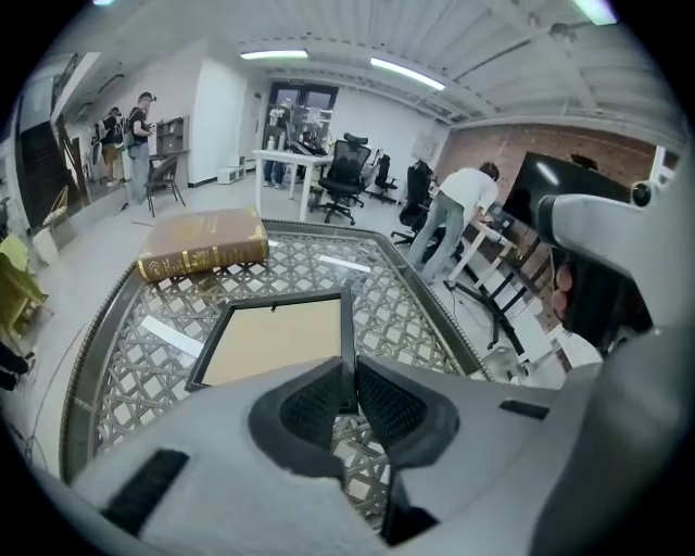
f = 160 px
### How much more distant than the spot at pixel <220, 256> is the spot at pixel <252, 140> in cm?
300.1 cm

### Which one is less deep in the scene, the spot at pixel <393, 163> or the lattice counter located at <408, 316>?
the lattice counter located at <408, 316>

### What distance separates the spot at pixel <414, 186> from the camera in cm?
173.0 cm

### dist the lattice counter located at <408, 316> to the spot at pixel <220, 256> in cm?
33.4 cm

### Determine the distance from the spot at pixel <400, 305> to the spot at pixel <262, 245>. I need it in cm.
26.9 cm

